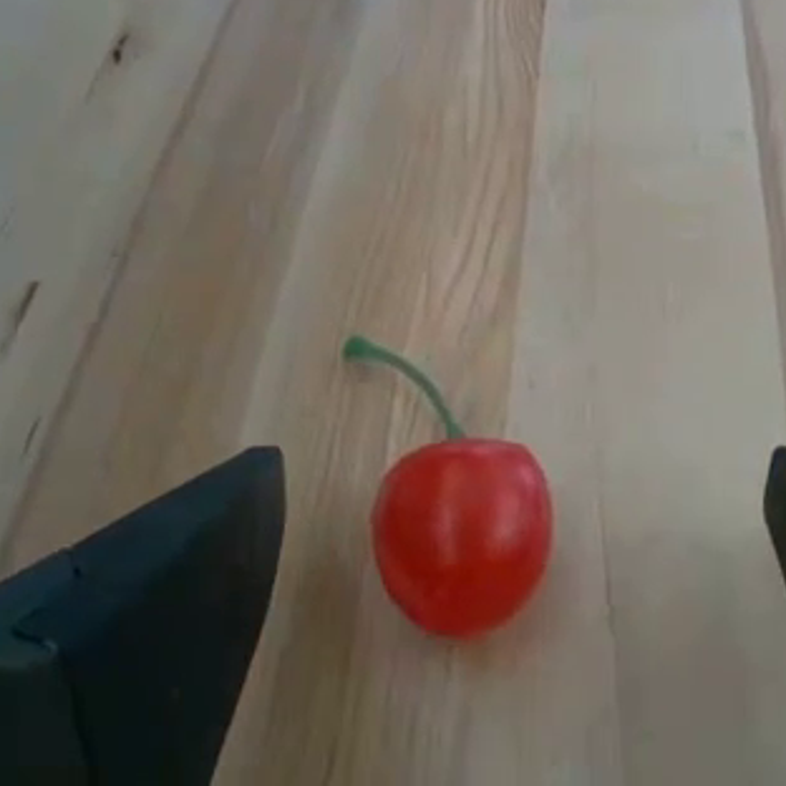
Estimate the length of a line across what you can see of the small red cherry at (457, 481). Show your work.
Real size ≈ 2.3 cm
Edges: (377, 494), (541, 469)
Size in the image = √((541 - 377)² + (494 - 469)²) = 166 px
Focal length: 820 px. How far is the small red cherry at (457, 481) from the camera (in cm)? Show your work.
Depth = focal length · real size / size in the image = 820 · 2.3 / 166 = 11.4 cm
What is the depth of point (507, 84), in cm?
17.5
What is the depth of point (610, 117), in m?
0.17
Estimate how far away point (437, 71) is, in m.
0.18
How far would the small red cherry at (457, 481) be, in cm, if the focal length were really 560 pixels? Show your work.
Depth = focal length · real size / size in the image = 560 · 2.3 / 166 = 7.8 cm
